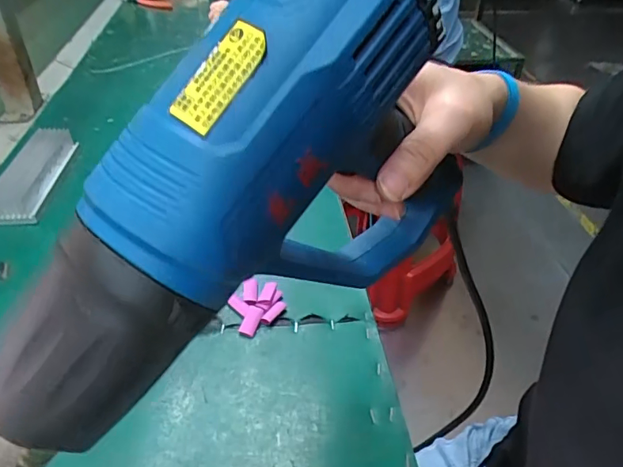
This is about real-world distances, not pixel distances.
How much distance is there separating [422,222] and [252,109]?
0.584ft

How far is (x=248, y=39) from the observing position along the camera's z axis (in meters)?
0.168

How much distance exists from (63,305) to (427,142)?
173mm

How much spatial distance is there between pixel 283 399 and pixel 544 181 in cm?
27.5

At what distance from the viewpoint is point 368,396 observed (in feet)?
1.172

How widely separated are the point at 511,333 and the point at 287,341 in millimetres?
1249

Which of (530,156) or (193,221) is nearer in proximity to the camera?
(193,221)

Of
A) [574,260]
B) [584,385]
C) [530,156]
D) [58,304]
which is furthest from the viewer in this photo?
[574,260]

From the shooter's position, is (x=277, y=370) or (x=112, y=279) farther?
(x=277, y=370)

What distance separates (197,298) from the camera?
0.573 ft

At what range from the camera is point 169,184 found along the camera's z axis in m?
0.162

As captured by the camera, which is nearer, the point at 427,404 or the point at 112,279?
the point at 112,279

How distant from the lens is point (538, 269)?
4.719 feet

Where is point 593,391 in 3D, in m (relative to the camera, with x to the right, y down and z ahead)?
(0.135, 0.076, 0.231)

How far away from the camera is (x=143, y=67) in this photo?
0.837m

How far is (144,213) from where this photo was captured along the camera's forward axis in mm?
162

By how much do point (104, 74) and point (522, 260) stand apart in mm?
1190

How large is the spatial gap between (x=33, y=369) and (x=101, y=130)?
57.4cm

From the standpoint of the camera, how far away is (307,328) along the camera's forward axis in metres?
0.408

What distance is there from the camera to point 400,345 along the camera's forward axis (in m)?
1.316

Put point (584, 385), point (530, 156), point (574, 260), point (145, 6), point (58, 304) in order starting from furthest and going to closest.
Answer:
1. point (574, 260)
2. point (145, 6)
3. point (530, 156)
4. point (584, 385)
5. point (58, 304)

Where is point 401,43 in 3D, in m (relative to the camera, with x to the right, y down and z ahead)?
(0.033, -0.069, 0.178)

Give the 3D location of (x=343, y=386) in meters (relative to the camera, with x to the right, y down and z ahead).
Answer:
(0.024, 0.115, 0.365)
